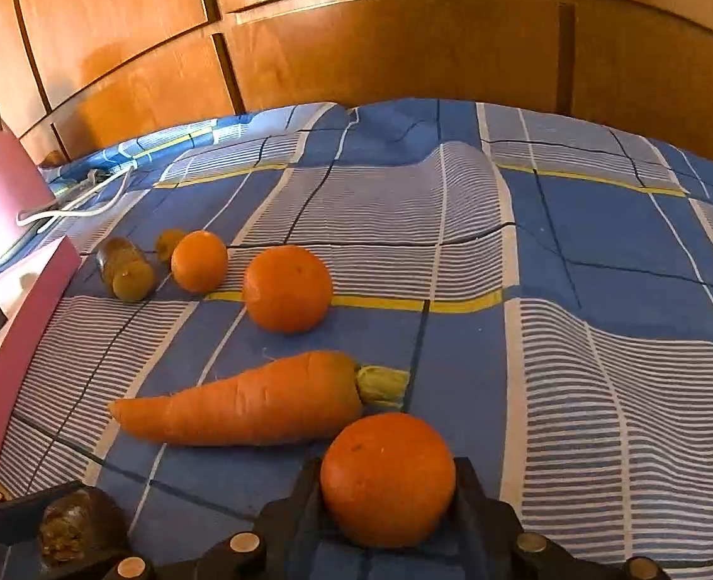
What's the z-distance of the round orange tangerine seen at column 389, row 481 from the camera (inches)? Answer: About 3 in
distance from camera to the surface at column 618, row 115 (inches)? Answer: About 13 in
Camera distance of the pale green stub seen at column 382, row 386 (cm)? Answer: About 13 cm
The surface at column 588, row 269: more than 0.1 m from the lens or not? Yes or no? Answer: Yes
